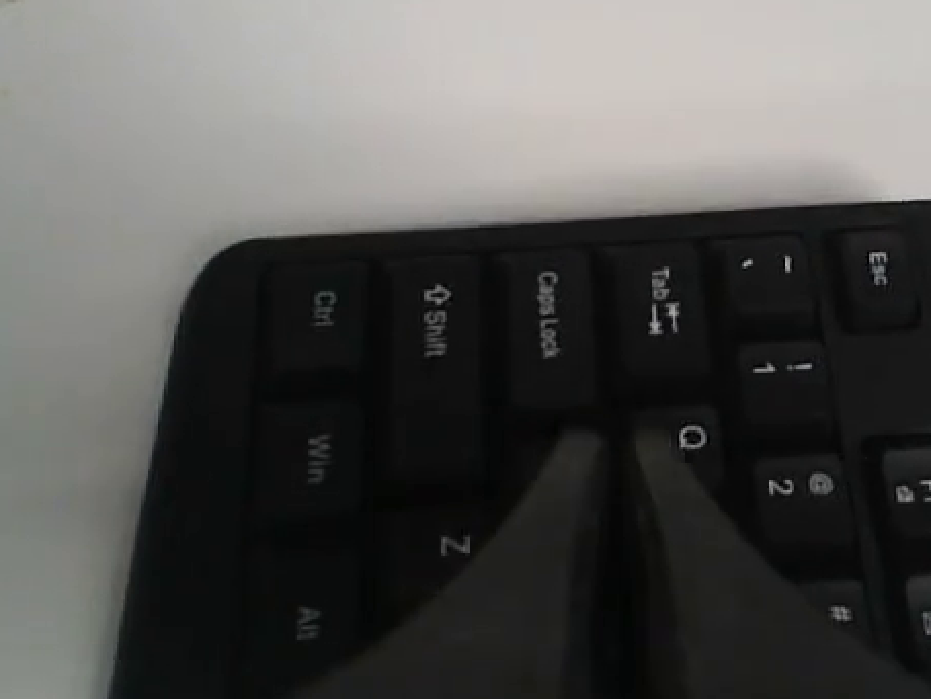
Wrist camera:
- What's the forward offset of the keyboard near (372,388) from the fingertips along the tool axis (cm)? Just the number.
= 4.9
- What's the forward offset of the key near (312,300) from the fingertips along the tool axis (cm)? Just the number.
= 5.9
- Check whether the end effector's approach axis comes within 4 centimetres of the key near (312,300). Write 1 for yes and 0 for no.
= 0
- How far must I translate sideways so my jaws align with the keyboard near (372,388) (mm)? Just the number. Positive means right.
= -39
